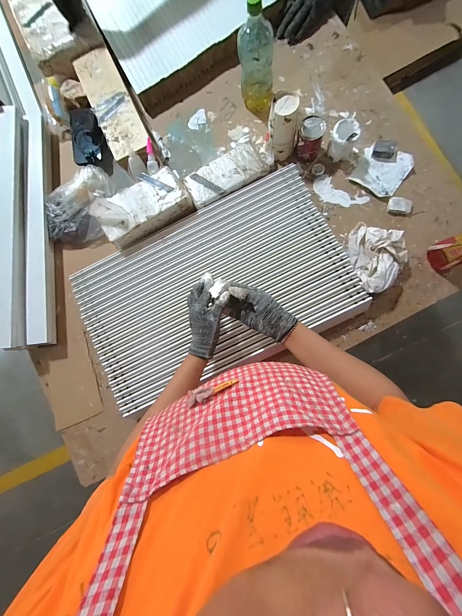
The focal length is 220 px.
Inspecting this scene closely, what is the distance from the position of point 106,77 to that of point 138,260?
0.535 metres

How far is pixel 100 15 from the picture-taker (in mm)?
659

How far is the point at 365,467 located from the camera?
16.8cm

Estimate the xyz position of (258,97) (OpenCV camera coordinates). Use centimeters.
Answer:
(7.7, -58.5, 60.6)

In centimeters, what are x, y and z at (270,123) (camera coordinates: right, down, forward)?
(9.7, -45.1, 53.2)

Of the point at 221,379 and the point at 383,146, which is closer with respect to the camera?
the point at 221,379

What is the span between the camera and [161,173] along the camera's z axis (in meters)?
0.555

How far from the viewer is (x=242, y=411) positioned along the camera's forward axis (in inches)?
9.25

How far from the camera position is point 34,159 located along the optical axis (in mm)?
633

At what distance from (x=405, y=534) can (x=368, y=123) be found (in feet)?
2.784

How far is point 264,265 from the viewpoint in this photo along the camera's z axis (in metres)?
0.553

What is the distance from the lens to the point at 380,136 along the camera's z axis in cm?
59.6

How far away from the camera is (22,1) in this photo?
2.140 ft

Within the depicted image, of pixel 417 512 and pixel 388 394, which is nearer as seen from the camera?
pixel 417 512

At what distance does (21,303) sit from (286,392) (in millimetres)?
706

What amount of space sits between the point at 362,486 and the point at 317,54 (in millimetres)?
996

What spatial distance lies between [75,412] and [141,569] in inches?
22.65

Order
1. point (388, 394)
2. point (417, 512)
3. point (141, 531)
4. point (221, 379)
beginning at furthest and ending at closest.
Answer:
point (388, 394) → point (221, 379) → point (141, 531) → point (417, 512)

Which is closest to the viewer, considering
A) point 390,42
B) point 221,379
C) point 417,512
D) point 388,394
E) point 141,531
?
point 417,512

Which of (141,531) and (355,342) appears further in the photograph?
(355,342)

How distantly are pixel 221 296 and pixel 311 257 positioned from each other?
0.885ft

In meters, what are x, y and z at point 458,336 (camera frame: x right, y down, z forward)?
(1.430, 0.180, 1.368)

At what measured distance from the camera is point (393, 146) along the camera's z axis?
566 mm
